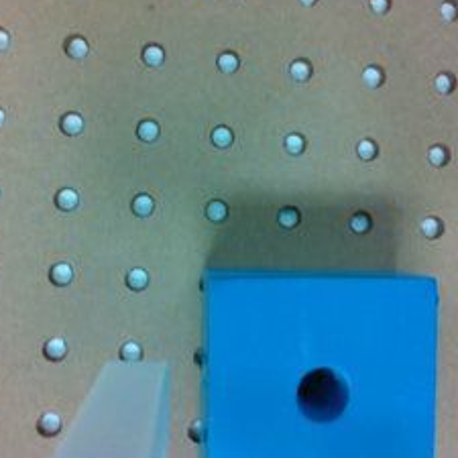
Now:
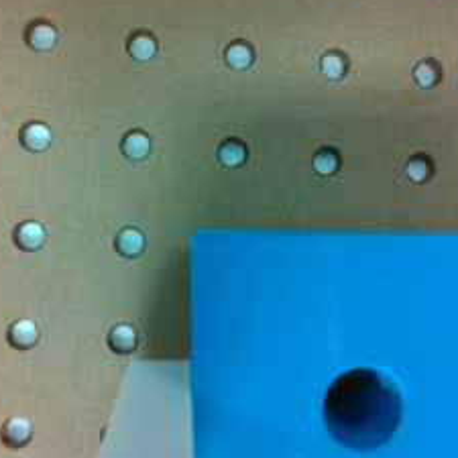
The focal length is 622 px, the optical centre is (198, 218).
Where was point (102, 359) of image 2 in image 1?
[115, 369]
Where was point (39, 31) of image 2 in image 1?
[70, 119]
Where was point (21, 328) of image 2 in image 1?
[53, 345]
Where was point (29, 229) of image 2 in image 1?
[60, 269]
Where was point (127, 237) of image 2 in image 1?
[135, 275]
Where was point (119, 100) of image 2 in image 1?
[129, 172]
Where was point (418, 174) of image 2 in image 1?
[360, 226]
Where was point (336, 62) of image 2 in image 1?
[297, 140]
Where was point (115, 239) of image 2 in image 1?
[125, 277]
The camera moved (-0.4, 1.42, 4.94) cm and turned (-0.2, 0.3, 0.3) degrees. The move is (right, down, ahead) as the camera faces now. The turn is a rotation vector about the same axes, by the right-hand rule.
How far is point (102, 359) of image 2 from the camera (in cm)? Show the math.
In image 1: (115, 369)
Lens distortion: small
Without the rotation = (115, 369) rotated by (0.2, -0.3, -0.3) degrees = (113, 367)
Shift in x = 113 - 102 = 11 px
Pixels from centre = 113 - 198 = -85 px
Depth = (focal length * move right - pixels from centre * move ahead) / shift = (622 * (-0.4) - (-85) * 4.94) / 11 = (-248.8 - (-419.9)) / 11 = 171.1 / 11 = 15.6 cm
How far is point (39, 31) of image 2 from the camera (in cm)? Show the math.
In image 1: (70, 119)
Lens distortion: small
Without the rotation = (70, 119) rotated by (0.2, -0.3, -0.3) degrees = (66, 117)
Shift in y = 117 - 31 = 86 px
Pixels from centre = 117 - 218 = -101 px
Depth = (focal length * move down - pixels from centre * move ahead) / shift = (622 * 1.42 - (-101) * 4.94) / 86 = (883.24 - (-498.94)) / 86 = 1382.18 / 86 = 16.1 cm
